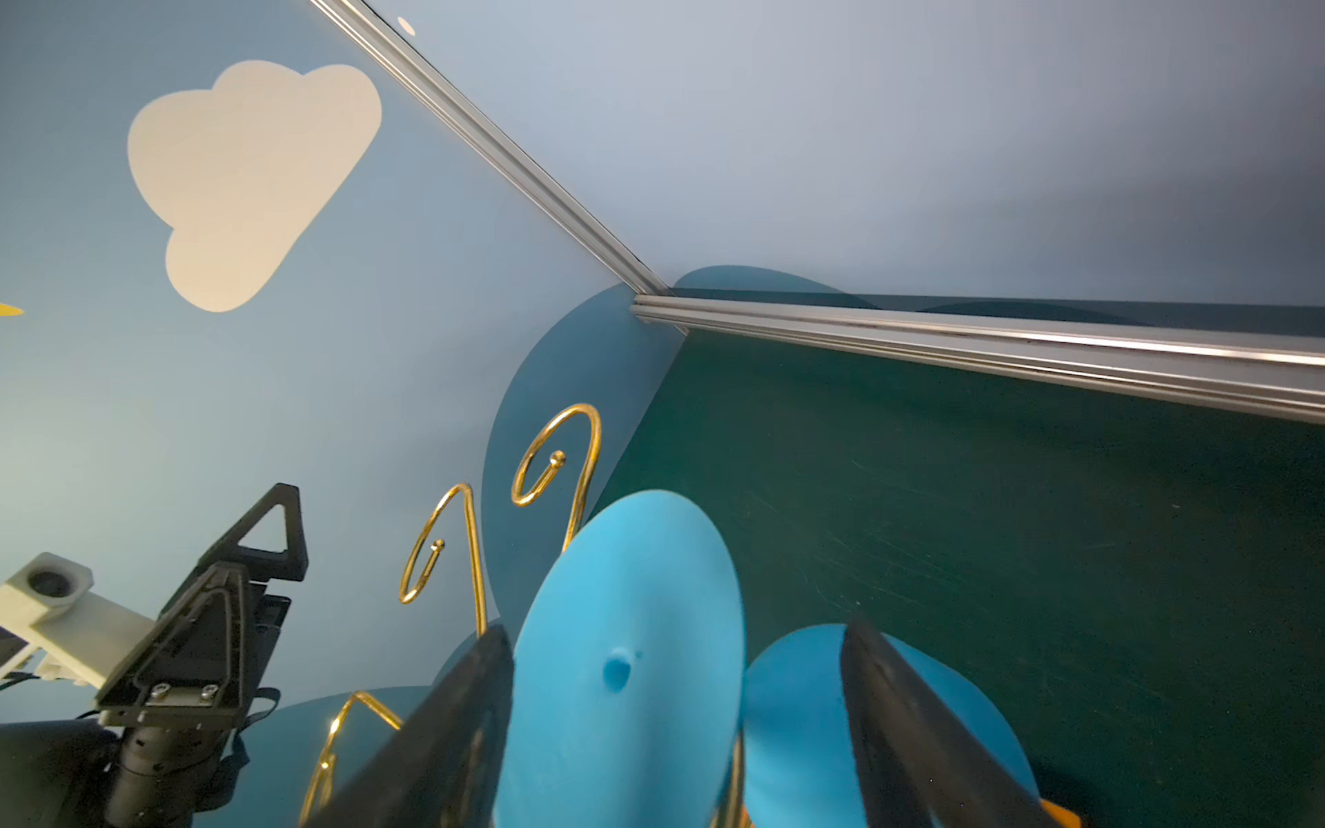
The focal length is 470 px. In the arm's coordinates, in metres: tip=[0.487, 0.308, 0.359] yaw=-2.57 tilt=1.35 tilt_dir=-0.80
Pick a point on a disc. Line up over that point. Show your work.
Disc: at (632, 636)
Spot straight below the gripper: (664, 647)
Offset right in the image ≈ -0.009 m
Offset up in the image ≈ 0.005 m
Image right, in the arm's axes = (cos(yaw), sin(yaw)) = (cos(-2.57), sin(-2.57)) = (-0.841, -0.541)
Image up, in the arm's axes = (-sin(yaw), cos(yaw)) = (0.541, -0.841)
Move = offset right × image right + offset up × image up = -0.009 × (-0.841, -0.541) + 0.005 × (0.541, -0.841) = (0.010, 0.001) m
Target = tip + move = (0.487, 0.308) + (0.010, 0.001) = (0.497, 0.309) m
Distance to move = √(0.010² + 0.001²) = 0.010 m
Lined up already (within 0.02 m)? 0.010 < 0.02, so yes
